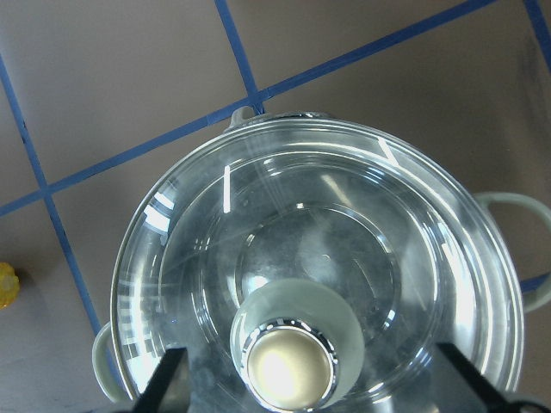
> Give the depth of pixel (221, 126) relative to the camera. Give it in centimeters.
38
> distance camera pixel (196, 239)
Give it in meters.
0.29
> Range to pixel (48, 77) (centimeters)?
41
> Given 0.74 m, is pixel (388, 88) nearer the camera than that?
Yep.
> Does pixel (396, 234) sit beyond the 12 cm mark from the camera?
Yep.
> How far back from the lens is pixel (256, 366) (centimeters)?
18
